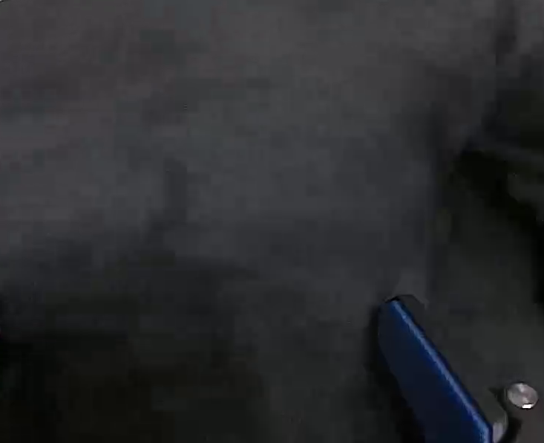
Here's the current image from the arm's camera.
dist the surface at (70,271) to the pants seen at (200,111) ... 5.9 cm
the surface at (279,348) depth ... 11.1 cm
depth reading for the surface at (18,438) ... 9.1 cm
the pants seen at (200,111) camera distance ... 12.9 cm
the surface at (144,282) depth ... 11.1 cm
